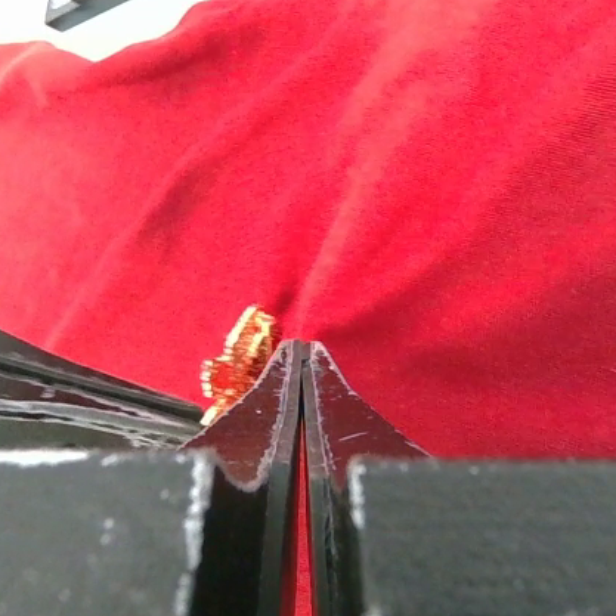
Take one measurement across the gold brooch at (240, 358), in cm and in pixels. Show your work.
Physical size: about 2.9 cm
Edges: (209, 397), (273, 318)
Size in the image = sqrt((273 - 209)^2 + (397 - 318)^2) = 102 px
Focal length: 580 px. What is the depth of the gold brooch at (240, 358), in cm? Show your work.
Distance = focal length * physical size / size in the image = 580 * 2.9 / 102 = 16.5 cm
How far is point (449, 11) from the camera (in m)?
0.157
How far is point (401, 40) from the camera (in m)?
0.165
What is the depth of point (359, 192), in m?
0.164
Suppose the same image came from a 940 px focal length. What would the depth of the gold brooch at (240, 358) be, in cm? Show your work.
Distance = focal length * physical size / size in the image = 940 * 2.9 / 102 = 26.7 cm
